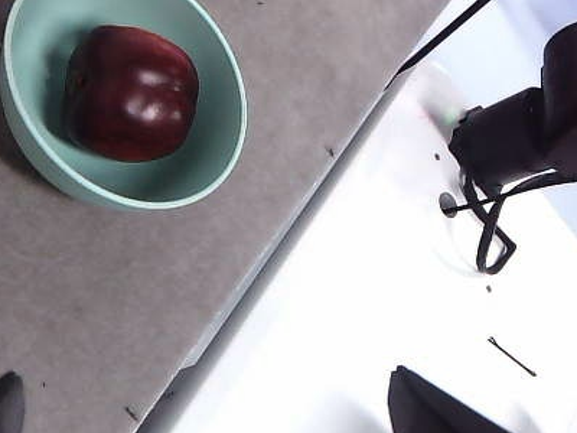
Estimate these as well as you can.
1. Can I get the width of the plum in centimeters? Just the number.
6.0
2. Depth reading at the plum in centimeters? Just the number.
29.0
